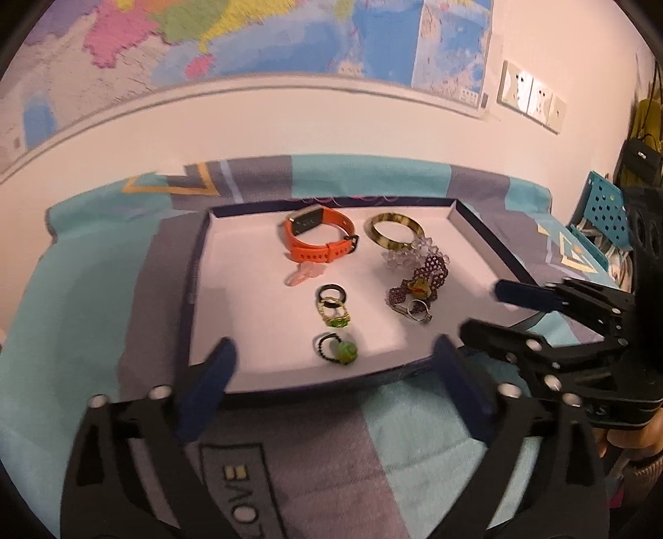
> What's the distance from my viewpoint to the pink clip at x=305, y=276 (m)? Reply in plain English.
Seen from the camera, the pink clip at x=305, y=276 lies at a depth of 0.209 m.
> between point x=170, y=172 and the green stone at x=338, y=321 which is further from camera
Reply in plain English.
Measured from the camera, the farther of point x=170, y=172 and the green stone at x=338, y=321 is point x=170, y=172.
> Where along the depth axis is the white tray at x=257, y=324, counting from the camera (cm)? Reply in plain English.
Looking through the camera, the white tray at x=257, y=324 is about 17.3 cm away.
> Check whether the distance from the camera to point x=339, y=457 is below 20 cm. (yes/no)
Yes
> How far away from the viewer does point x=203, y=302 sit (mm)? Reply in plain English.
Point x=203, y=302 has a depth from the camera of 179 mm.
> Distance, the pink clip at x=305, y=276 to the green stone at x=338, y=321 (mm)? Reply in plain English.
The pink clip at x=305, y=276 and the green stone at x=338, y=321 sit about 52 mm from each other.
